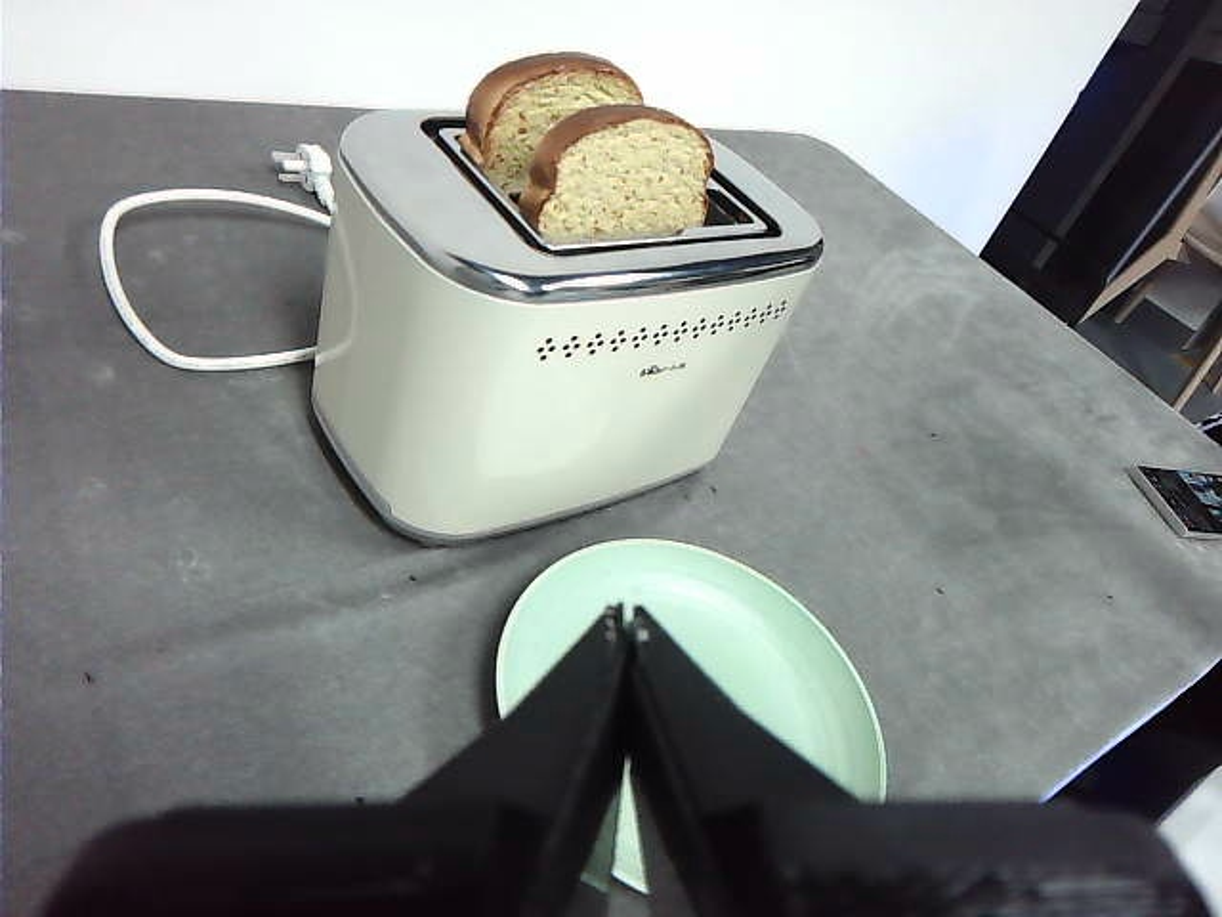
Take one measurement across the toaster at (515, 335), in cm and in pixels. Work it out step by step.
Real size ≈ 24.3 cm
Edge pixels: (321, 316), (764, 361)
Size in the image = √((764 − 321)² + (361 − 316)²) = 445 px
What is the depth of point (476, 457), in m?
0.42
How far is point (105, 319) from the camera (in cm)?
51.5
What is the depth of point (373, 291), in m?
0.39
